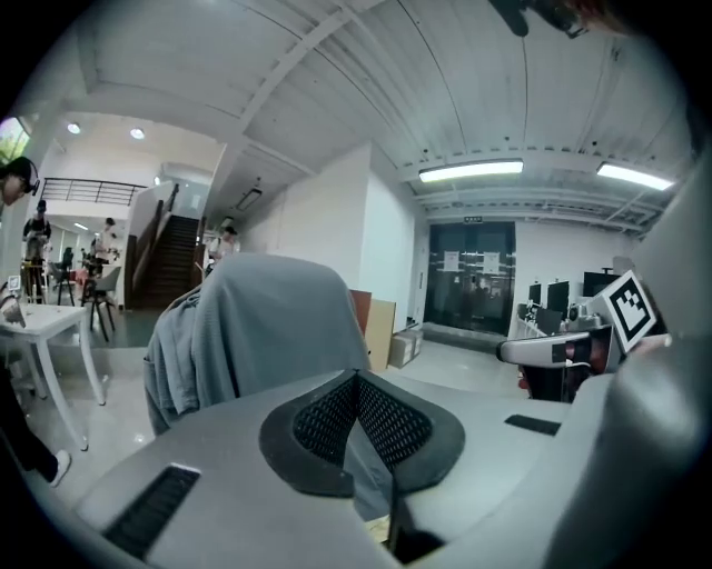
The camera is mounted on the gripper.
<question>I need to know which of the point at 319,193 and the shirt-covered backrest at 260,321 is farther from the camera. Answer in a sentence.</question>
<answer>Seen from the camera, of the point at 319,193 and the shirt-covered backrest at 260,321 the further one is the point at 319,193.</answer>
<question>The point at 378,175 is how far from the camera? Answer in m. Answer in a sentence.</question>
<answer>In camera coordinates, the point at 378,175 has a depth of 1.87 m.</answer>
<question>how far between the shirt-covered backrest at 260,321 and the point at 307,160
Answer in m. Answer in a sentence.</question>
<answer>The vector from the shirt-covered backrest at 260,321 to the point at 307,160 has a length of 2.77 m.</answer>
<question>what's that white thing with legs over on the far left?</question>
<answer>It's a white table.</answer>
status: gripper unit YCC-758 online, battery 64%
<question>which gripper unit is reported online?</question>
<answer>The unit reported online is YCC-758.</answer>
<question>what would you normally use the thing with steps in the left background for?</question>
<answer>It's a staircase, used for walking up and down between floors.</answer>
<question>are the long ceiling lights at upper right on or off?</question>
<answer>They're on.</answer>
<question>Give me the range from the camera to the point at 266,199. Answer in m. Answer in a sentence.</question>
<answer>The point at 266,199 sits 3.42 m from the camera.</answer>
